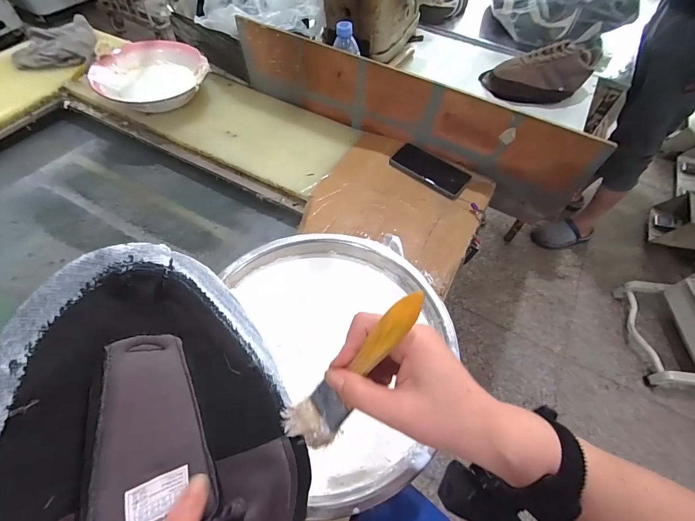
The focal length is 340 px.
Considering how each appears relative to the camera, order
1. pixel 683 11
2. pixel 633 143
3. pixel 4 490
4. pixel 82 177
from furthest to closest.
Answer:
1. pixel 633 143
2. pixel 683 11
3. pixel 82 177
4. pixel 4 490

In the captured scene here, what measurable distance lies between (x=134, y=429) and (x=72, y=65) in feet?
3.48

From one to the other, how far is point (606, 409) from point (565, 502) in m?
1.34

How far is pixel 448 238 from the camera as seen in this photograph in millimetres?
639

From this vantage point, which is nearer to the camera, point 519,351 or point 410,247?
point 410,247

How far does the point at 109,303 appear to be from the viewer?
231mm

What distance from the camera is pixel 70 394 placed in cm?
19.7

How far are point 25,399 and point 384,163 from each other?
665 mm

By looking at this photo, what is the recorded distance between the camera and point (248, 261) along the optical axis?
0.48m

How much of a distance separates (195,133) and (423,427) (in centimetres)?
79.4

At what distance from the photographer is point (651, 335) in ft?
4.68

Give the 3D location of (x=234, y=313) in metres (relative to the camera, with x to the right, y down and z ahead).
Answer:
(-0.098, 0.045, 0.293)

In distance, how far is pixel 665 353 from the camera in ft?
4.56

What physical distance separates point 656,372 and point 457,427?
163.8cm

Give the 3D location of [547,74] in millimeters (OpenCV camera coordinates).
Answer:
(514, -480, 876)

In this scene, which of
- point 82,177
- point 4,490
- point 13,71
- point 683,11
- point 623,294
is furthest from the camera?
point 623,294

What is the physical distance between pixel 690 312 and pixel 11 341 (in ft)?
6.61

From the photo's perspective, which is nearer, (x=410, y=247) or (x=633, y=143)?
(x=410, y=247)

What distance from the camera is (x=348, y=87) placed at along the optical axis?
74.8 cm

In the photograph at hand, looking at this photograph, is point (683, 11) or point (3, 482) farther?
point (683, 11)

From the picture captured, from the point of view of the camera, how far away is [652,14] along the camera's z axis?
1.16 meters

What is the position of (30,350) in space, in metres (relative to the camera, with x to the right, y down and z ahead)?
(-0.172, 0.049, 0.185)

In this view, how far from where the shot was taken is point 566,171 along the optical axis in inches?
26.29
